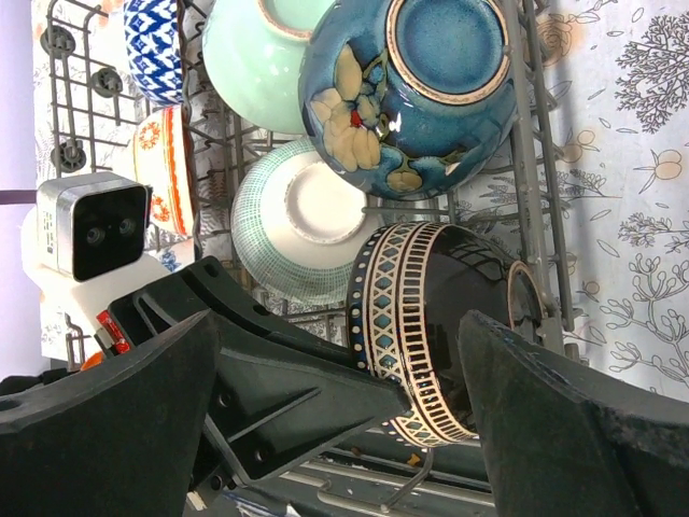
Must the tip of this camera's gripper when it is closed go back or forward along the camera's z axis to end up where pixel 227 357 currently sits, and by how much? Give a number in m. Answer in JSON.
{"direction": "forward", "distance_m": 0.052}

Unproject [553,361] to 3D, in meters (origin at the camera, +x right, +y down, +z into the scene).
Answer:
(0.045, 0.022, 0.099)

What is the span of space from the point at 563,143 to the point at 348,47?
0.137 meters

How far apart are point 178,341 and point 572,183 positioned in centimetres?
23.5

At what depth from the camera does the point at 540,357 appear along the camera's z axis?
0.101 metres

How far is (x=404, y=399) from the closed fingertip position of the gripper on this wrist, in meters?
0.059

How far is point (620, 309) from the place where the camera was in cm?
24.9

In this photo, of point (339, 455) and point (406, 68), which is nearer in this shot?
point (406, 68)

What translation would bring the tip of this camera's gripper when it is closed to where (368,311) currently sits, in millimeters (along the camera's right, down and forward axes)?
(12, 2, 45)

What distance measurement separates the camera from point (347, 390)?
0.625ft

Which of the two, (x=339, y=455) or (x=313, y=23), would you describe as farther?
(x=339, y=455)

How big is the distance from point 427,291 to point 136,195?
0.473ft

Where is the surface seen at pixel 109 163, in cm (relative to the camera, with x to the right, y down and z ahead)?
(-30.2, -12.2, 59.2)

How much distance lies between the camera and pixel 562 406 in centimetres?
8.0

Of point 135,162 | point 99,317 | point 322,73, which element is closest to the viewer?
point 99,317

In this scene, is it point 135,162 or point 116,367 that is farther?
point 135,162

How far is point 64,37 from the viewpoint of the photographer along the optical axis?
47.0 cm

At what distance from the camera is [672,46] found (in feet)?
0.772

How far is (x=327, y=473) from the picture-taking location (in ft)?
1.216

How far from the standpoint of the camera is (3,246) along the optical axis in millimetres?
747

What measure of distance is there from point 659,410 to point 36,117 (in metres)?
0.894

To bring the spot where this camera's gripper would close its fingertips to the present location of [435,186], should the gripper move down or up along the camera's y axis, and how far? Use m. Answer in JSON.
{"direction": "up", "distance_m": 0.057}

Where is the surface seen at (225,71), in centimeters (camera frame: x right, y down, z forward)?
(-7.7, -12.0, 30.0)

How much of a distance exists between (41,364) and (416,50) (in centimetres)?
83.9

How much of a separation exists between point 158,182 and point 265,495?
288 millimetres

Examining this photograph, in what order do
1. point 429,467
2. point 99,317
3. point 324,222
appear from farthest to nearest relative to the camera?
1. point 429,467
2. point 324,222
3. point 99,317

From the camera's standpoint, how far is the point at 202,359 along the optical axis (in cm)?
13.3
